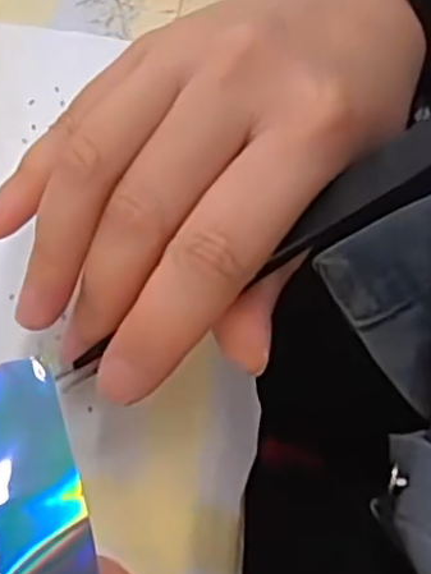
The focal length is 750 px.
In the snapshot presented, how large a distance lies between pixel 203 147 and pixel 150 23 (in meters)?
0.123

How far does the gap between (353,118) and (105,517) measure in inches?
4.53

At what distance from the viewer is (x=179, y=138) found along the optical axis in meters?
0.176

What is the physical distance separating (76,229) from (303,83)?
6.5 cm

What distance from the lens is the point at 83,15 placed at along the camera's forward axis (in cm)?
27.4

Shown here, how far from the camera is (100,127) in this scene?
0.181m

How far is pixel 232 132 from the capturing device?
6.90 inches

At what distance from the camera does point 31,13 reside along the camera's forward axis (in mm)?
273

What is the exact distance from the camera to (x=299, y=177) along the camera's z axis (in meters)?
0.172

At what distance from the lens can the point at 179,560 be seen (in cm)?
19.6

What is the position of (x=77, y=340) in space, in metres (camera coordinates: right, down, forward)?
(-0.037, 0.014, 0.198)

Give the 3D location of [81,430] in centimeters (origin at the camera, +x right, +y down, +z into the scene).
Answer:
(-3.7, 3.8, 20.6)

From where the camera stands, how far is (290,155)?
0.171m

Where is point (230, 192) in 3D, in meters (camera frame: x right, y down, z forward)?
(0.003, -0.022, 0.172)

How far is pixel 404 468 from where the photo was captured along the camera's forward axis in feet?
1.090

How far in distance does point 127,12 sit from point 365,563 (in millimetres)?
256
